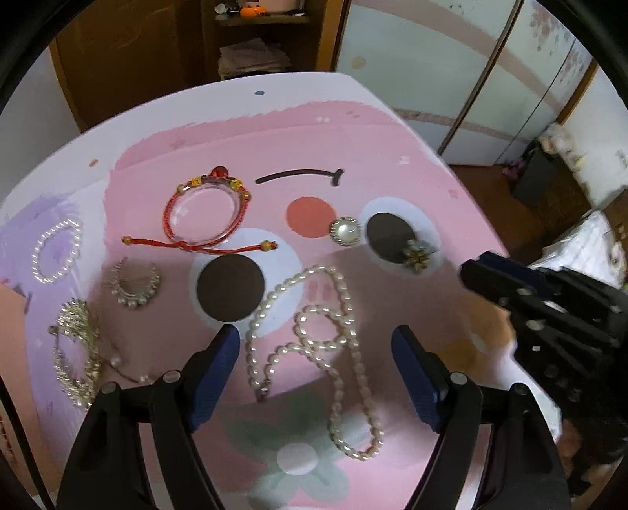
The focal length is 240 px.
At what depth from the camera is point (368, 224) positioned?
0.543ft

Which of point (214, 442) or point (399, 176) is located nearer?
point (214, 442)

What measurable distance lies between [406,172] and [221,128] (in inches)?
7.12

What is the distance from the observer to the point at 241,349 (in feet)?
0.39

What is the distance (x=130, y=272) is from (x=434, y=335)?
202mm

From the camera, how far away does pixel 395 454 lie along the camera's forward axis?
10.3cm

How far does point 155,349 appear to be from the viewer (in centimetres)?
11.1

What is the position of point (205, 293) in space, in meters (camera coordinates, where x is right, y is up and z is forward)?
(-0.062, -0.016, 0.130)

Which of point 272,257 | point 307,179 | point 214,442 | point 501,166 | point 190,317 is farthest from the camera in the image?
point 501,166

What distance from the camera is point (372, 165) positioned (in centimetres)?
19.5

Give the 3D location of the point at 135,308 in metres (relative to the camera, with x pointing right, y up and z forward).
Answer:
(-0.109, -0.026, 0.118)

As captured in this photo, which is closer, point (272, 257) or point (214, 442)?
point (214, 442)

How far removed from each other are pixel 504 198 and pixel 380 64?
4.585 feet

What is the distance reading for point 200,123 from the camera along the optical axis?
0.20 meters

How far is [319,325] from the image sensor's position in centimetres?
13.1

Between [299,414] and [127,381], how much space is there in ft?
0.34

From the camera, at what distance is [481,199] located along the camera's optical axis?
124.3cm

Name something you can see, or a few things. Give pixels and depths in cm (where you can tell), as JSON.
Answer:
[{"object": "small pearl bracelet", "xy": [56, 251]}, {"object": "pearl necklace", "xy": [314, 345]}, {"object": "curved pearl hair clip", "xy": [133, 284], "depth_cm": 12.3}, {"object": "round pearl brooch", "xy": [344, 231], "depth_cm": 15.6}, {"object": "bench", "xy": [392, 130], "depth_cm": 23.1}, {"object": "red cord bracelet", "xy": [204, 214]}]
